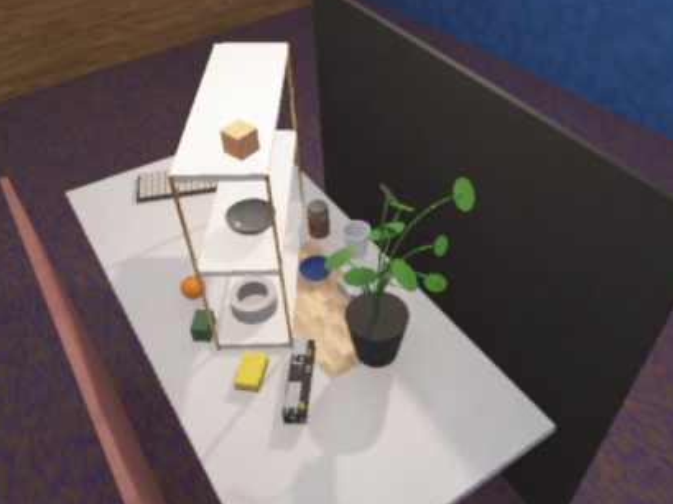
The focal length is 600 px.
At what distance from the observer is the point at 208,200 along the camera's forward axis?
6.011ft

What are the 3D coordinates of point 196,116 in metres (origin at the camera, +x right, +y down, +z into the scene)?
(-0.278, -0.271, 1.218)

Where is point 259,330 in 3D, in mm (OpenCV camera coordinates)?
(-182, 185, 1443)

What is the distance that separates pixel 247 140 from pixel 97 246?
0.81m

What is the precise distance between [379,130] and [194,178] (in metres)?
0.94

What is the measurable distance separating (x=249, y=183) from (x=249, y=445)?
0.59m

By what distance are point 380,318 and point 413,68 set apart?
716 mm

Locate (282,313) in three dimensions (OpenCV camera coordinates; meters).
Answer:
(-0.131, 0.149, 1.476)

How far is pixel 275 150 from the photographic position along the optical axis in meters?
1.55

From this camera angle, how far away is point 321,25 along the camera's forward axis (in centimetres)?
195.7

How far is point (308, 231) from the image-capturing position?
66.59 inches

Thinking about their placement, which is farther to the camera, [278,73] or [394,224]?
[278,73]

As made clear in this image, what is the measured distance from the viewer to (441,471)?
1.19 m

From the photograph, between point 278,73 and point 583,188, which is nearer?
point 583,188

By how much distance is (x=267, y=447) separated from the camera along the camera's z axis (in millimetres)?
1246

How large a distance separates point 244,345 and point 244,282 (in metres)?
0.16

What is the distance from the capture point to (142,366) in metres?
2.53

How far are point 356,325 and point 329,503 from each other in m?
0.35

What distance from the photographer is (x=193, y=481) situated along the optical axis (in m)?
2.17

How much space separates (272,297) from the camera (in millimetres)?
1452
